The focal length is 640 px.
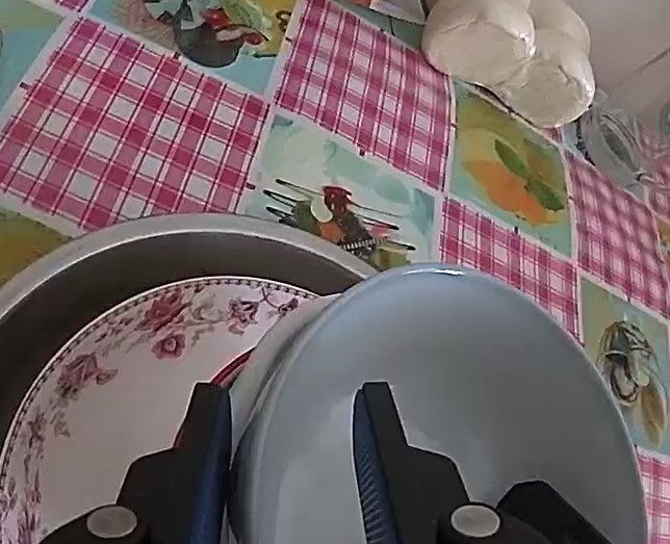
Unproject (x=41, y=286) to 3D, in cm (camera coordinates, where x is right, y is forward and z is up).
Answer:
(-9.3, 18.7, -0.5)

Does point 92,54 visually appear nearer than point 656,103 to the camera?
Yes

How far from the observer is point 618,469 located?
144 mm

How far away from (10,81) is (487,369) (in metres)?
0.264

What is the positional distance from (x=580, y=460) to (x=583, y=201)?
14.76 inches

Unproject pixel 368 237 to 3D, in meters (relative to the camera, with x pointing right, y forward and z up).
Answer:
(0.019, 0.354, 0.019)

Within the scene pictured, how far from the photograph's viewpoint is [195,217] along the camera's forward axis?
225 millimetres

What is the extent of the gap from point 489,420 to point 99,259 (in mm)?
133

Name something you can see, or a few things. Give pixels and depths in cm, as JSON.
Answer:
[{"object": "pink floral plate", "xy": [105, 398], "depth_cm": 20.6}, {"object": "pale blue plate", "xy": [517, 408], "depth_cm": 15.1}]

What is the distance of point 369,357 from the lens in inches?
5.53

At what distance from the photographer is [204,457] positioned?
0.326 ft

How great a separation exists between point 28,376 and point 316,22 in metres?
0.320

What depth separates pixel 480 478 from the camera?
0.153 m

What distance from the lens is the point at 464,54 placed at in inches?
17.35

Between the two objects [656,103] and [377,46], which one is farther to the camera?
[656,103]

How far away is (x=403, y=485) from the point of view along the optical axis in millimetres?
94

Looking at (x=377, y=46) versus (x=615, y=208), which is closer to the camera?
(x=377, y=46)

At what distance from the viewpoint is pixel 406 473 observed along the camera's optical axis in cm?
9.7
